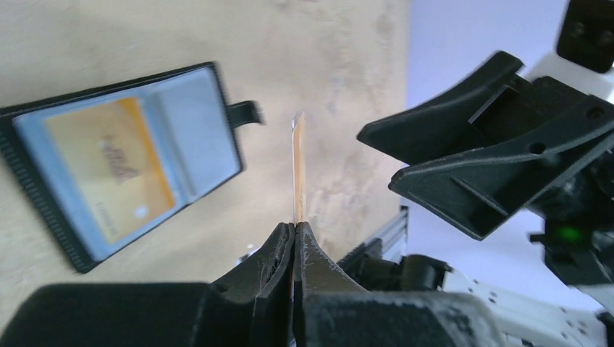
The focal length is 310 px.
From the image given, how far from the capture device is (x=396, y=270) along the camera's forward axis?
0.529m

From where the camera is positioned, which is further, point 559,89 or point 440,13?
point 440,13

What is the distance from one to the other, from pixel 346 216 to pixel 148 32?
38.8cm

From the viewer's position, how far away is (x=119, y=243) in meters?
0.207

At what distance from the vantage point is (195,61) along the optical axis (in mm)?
252

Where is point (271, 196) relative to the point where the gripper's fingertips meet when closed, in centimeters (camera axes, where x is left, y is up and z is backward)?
(3.8, 0.3, -20.2)

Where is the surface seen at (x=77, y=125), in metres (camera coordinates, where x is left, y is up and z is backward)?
(0.137, 0.030, -0.180)

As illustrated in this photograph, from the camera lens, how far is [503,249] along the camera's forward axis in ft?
2.272

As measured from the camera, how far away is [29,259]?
6.88 inches

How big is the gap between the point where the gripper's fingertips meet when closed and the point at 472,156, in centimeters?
10.4

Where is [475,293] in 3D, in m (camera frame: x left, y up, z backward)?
(-0.237, -0.170, -0.447)

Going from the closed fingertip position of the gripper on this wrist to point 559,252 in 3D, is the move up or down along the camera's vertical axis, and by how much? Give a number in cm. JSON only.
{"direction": "down", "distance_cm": 4.1}

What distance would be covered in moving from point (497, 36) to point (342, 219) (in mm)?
505

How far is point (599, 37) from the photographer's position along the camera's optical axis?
18.5 cm

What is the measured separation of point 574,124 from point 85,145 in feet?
0.909

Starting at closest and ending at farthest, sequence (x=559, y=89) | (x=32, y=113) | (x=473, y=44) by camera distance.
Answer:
(x=32, y=113), (x=559, y=89), (x=473, y=44)

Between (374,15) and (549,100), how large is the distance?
419mm

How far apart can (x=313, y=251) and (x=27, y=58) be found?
188 mm

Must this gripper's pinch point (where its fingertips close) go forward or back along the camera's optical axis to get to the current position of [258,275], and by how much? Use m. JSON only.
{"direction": "back", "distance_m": 0.066}

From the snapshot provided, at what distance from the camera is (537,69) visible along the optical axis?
0.215 meters

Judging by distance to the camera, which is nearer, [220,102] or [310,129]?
[220,102]

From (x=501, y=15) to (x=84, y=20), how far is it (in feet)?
2.375

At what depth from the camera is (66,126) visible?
0.576 feet

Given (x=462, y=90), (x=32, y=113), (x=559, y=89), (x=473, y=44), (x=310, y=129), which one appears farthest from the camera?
(x=473, y=44)

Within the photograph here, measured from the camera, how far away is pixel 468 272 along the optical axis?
742mm

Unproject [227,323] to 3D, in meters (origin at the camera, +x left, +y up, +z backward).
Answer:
(0.011, -0.019, -0.040)

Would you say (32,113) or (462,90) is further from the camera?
(462,90)
